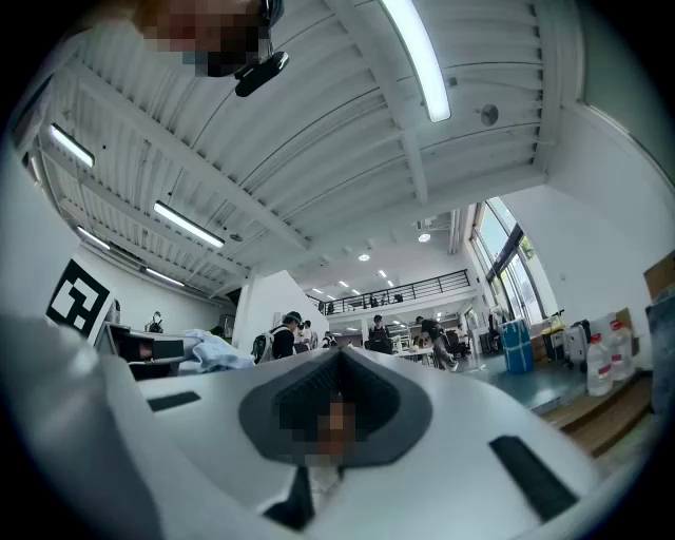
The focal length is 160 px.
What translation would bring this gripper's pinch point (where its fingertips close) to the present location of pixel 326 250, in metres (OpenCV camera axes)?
(-0.242, -0.380, 2.534)

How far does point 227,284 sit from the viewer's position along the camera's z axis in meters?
3.95

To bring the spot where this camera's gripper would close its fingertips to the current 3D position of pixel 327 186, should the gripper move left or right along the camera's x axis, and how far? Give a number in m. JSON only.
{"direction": "left", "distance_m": 0.164}

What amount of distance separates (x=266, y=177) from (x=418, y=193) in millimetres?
1873

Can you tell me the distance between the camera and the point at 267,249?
2929 millimetres

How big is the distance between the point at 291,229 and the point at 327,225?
57.8cm

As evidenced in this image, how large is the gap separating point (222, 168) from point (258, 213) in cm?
74.2

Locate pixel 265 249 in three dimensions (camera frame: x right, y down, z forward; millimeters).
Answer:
(-1484, -403, 2927)

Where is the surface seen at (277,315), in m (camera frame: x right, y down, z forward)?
(-1.897, 1.373, 4.495)

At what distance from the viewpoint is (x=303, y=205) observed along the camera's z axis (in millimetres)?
2074

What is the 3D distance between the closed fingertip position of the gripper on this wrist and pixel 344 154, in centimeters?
187.2

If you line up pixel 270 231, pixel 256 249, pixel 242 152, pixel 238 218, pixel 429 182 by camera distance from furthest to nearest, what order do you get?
1. pixel 256 249
2. pixel 270 231
3. pixel 238 218
4. pixel 429 182
5. pixel 242 152

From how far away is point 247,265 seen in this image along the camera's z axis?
3435 millimetres

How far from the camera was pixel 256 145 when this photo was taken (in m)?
1.30

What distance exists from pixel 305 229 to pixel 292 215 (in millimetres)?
342

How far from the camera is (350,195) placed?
1.98m

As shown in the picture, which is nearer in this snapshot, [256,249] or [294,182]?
[294,182]

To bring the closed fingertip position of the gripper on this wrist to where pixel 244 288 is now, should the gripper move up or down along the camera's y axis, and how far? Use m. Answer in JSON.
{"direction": "down", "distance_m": 0.417}

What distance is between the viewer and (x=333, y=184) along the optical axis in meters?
1.81

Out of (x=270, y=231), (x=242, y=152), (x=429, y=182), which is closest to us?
(x=242, y=152)

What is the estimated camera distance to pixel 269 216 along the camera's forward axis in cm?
208.3

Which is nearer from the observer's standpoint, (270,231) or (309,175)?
(309,175)

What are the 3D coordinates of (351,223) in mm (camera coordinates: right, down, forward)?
(161, -727, 2406)

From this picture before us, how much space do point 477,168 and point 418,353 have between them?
2663mm

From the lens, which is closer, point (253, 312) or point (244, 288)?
point (253, 312)

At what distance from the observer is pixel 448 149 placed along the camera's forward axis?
1339 mm

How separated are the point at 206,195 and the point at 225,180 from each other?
51.9 cm
